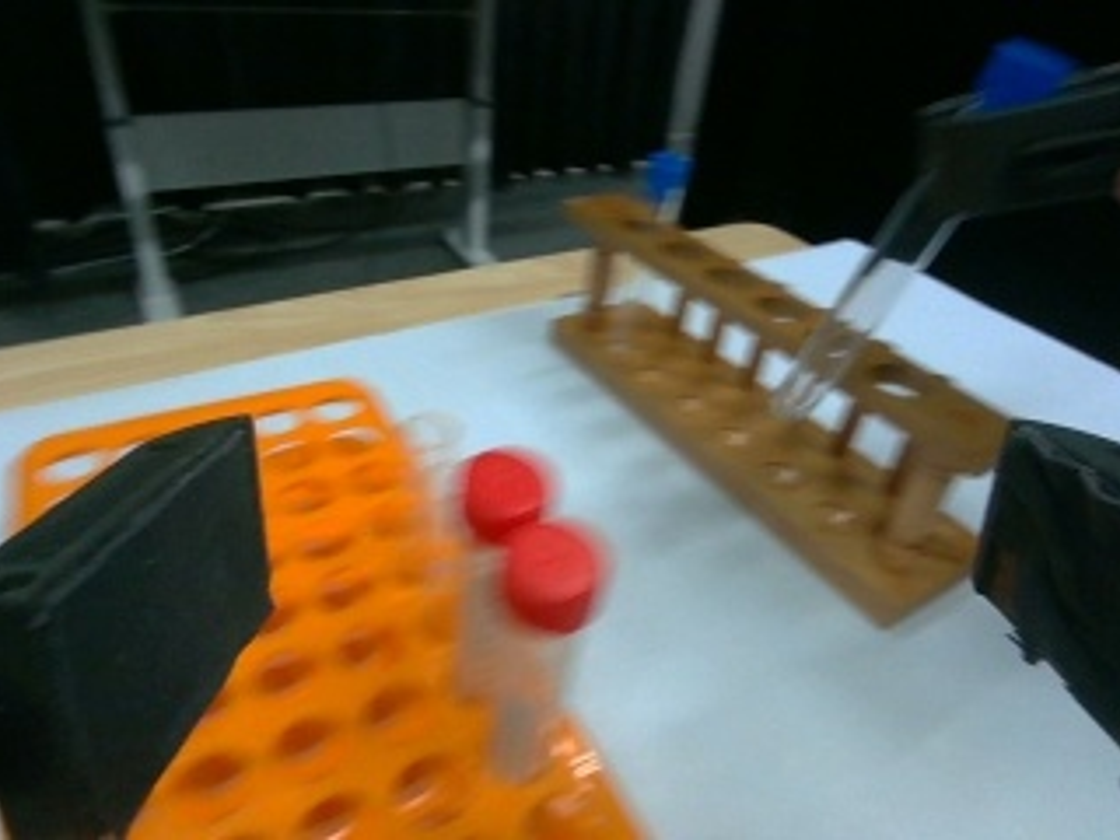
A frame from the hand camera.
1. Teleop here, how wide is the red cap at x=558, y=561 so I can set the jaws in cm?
approximately 1.9 cm
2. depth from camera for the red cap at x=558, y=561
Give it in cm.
approximately 14.1 cm
